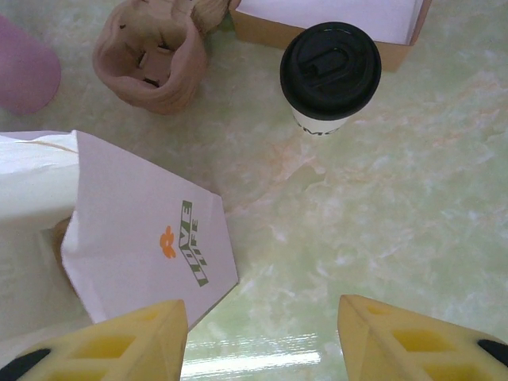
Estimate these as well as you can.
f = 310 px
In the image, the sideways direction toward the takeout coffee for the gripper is right.
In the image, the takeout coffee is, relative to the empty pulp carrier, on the right.
